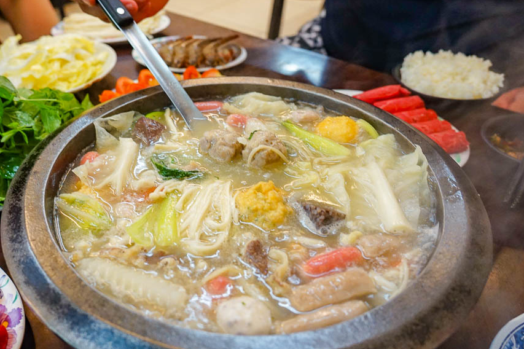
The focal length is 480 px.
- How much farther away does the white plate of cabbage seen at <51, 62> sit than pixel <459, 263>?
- 362 mm
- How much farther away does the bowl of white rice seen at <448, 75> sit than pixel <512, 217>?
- 156 mm
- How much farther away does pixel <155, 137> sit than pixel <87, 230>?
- 77 mm
